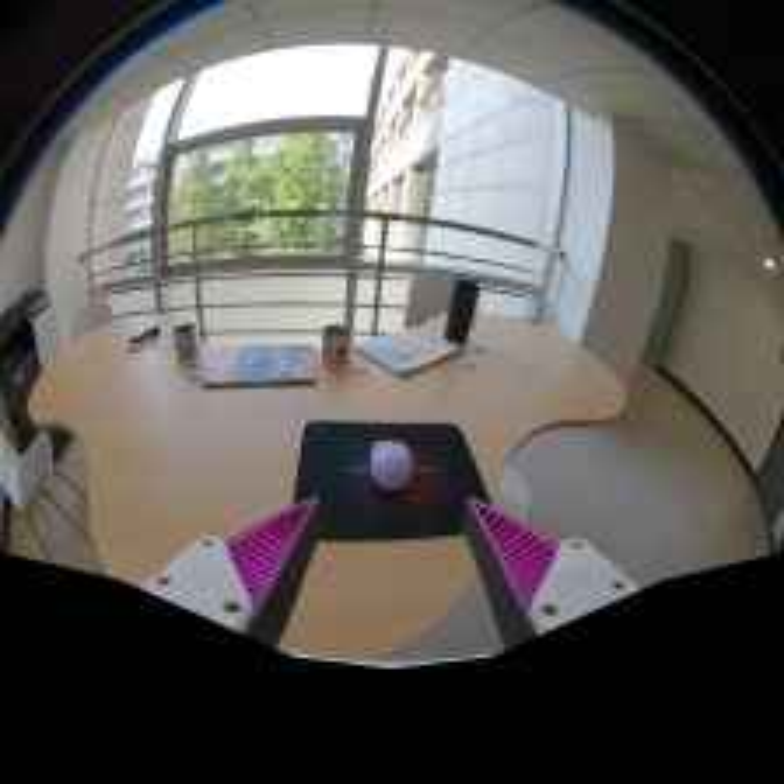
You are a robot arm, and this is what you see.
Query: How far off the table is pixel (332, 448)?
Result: 0.0 cm
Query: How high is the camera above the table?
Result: 36.7 cm
